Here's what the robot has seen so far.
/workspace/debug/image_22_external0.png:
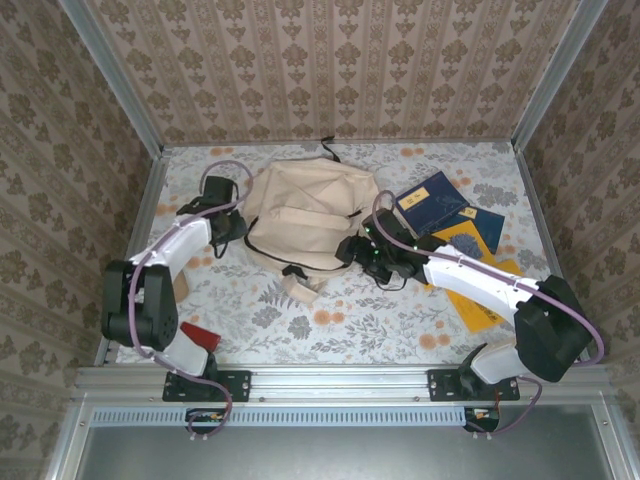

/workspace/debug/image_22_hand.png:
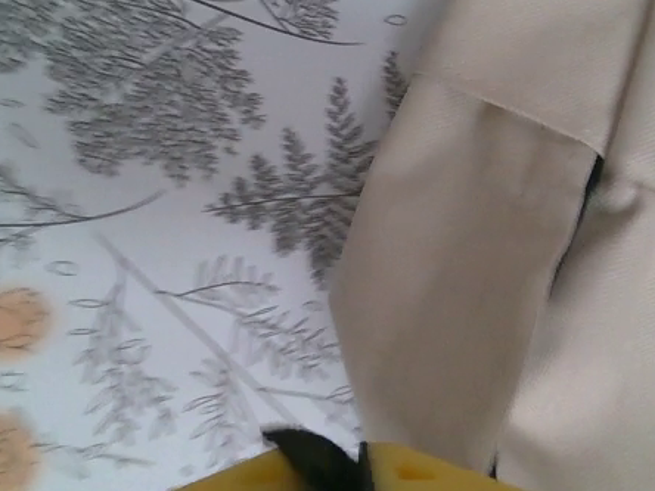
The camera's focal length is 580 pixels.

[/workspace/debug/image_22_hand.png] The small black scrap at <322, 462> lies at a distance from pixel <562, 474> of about 10.2 cm.
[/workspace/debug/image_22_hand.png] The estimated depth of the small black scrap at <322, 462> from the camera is 7.7 cm.
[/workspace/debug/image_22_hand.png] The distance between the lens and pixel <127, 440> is 16.2 cm.
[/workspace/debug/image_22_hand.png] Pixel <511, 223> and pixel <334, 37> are 7.6 cm apart.
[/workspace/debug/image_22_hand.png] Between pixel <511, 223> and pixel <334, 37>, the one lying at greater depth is pixel <334, 37>.
